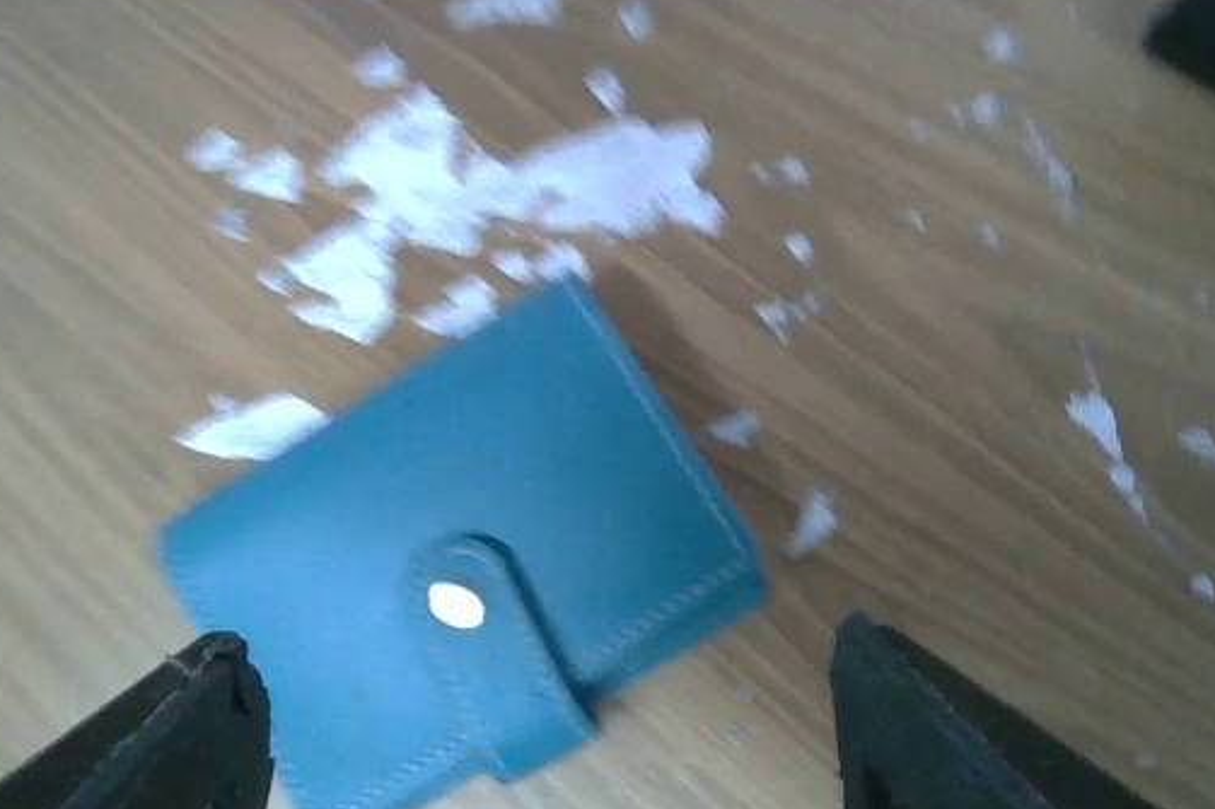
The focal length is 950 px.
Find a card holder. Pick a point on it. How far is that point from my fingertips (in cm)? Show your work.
Where the fingertips would meet: pixel (552, 683), depth ≈ 9.6 cm
Card holder: pixel (503, 537), depth ≈ 18.1 cm
Forward = object depth − fingertip depth = 18.1 − 9.6 = 8.5 cm
Right of the fingertips ≈ -0.9 cm
Down from the fingertips ≈ 0.1 cm
Total distance = √(forward² + right² + down²) = √(8.5² + (-0.9)² + 0.1²) = 8.5 cm
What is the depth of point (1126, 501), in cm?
18.1
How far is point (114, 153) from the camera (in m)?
0.24
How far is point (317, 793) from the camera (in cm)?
18.2
